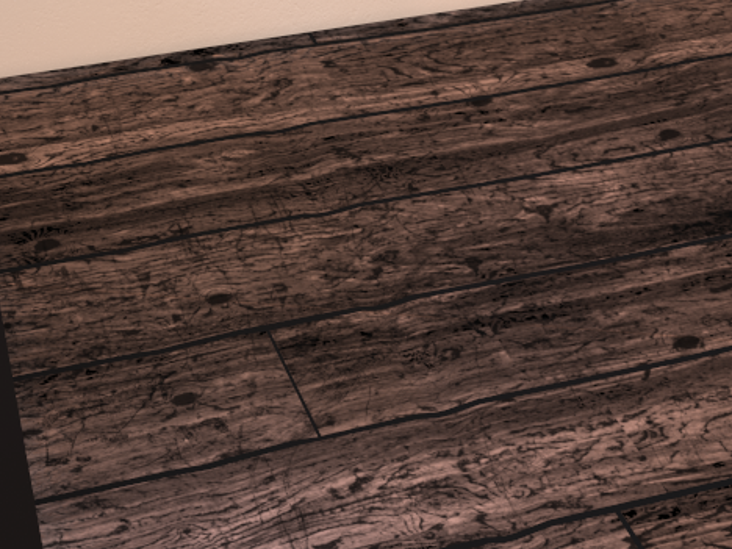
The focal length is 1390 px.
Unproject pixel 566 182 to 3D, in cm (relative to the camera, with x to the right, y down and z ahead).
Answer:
(30, -14, 213)

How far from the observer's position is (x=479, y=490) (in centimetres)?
168

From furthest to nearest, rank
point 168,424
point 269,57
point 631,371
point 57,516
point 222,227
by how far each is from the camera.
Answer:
point 269,57, point 222,227, point 631,371, point 168,424, point 57,516

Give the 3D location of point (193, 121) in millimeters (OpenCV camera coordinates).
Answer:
(-269, -238, 2163)

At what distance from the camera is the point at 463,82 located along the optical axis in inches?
90.6

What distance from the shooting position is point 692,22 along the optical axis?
2489mm

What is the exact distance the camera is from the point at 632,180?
215cm

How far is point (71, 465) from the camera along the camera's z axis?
1650mm

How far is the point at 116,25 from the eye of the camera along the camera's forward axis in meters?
2.22

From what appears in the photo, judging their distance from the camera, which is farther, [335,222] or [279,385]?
[335,222]

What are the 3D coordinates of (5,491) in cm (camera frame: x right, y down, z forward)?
(-32, 19, 119)

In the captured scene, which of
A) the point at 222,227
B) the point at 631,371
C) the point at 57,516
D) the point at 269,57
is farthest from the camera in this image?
the point at 269,57

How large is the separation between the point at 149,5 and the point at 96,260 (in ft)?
1.66

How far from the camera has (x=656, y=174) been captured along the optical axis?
85.1 inches

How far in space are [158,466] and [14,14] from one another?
2.75 ft

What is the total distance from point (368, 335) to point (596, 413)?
31cm

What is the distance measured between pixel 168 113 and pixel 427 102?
42 cm

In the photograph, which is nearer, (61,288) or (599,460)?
(599,460)

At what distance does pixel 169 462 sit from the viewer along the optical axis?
167cm

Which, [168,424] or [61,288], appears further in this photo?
[61,288]

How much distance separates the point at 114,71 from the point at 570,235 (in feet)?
2.56

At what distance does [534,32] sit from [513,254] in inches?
22.9

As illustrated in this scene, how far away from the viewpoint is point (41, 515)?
1.59 metres
